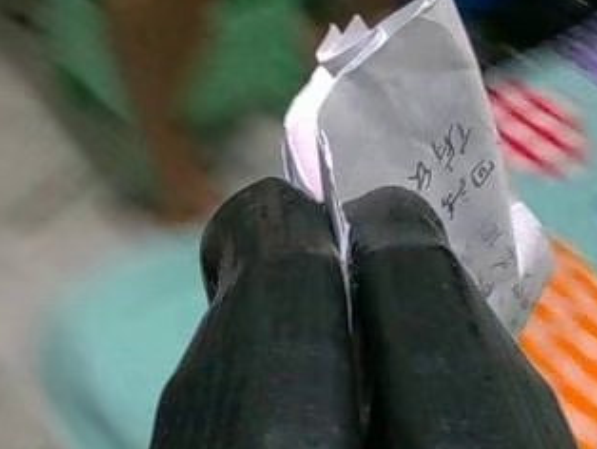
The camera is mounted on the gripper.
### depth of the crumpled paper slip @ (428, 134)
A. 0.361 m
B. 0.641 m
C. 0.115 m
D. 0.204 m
C

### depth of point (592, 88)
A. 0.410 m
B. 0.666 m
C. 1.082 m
B

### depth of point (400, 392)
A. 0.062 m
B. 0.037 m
A

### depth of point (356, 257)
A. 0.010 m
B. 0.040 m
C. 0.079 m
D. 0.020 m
C

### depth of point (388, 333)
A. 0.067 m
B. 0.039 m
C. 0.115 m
A

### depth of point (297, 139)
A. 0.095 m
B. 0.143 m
A

